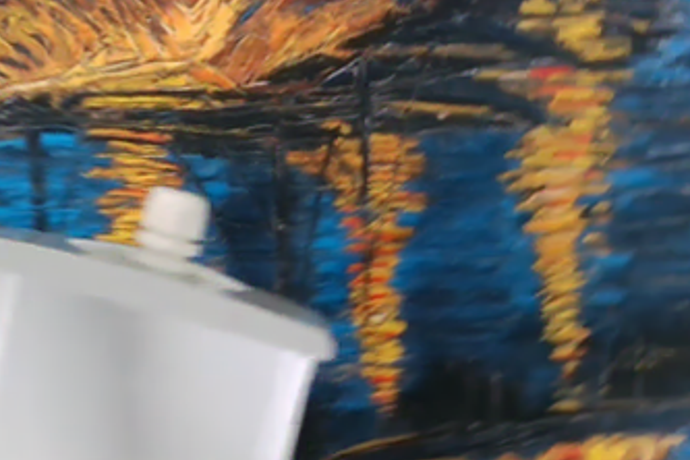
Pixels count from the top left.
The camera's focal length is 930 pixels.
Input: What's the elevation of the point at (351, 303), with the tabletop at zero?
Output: Its height is 0.0 cm.
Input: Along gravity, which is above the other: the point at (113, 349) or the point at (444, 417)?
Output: The point at (113, 349) is higher.
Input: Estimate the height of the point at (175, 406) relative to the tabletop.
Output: Its height is 10.9 cm.
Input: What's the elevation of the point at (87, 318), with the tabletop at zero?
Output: Its height is 10.6 cm.
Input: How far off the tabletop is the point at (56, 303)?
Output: It's 10.5 cm up.
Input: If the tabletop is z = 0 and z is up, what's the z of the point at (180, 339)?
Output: Its height is 10.9 cm.
